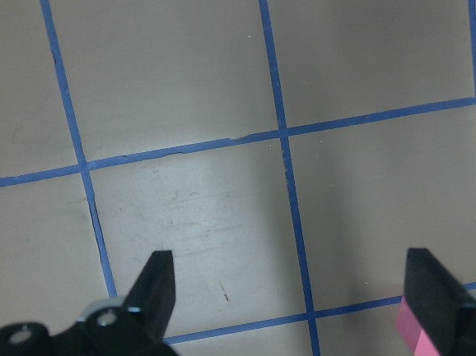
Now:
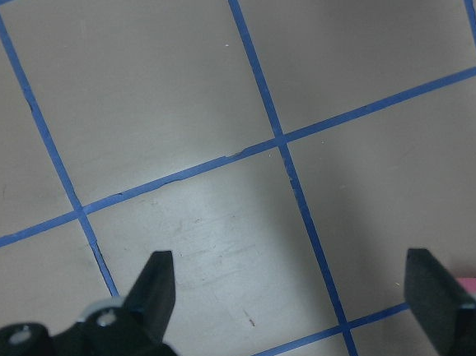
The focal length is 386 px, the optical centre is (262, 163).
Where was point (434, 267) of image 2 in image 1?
on the gripper
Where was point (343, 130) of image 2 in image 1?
[342, 133]
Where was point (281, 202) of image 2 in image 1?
[273, 190]
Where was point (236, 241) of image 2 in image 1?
[225, 219]
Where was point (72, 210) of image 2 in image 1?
[76, 163]
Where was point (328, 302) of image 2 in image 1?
[299, 290]
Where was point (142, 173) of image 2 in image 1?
[149, 141]
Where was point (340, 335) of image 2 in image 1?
[305, 322]
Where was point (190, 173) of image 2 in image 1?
[194, 149]
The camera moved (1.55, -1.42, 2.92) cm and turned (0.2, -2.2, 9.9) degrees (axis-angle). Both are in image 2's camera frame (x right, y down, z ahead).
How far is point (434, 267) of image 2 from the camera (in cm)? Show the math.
Same point in image 1: it moves with the camera, so can't triangulate
Depth ≈ 12.4 cm
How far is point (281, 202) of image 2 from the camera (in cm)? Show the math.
Same point in image 1: (273, 190)
Lens distortion: small
With the camera's turn undone = (273, 190) rotated by (-0.2, 2.2, -9.9) degrees = (292, 188)
Shift in y = 188 − 202 = -14 px
Pixels from centre = 188 − 163 = 25 px
Depth = (focal length × move down − pixels from centre × move ahead) / shift = (386 × (-1.42) − 25 × 2.92) / (-14) = (-548.12 − 73) / (-14) = -621.12 / (-14) = 44.4 cm
